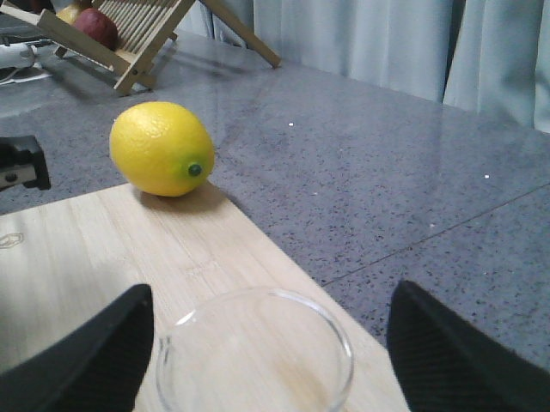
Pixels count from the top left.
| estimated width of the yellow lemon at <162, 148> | 7.0 cm |
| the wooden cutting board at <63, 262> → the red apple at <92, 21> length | 58.3 cm |
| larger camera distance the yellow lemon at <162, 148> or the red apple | The red apple |
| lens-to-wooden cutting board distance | 24.4 cm |
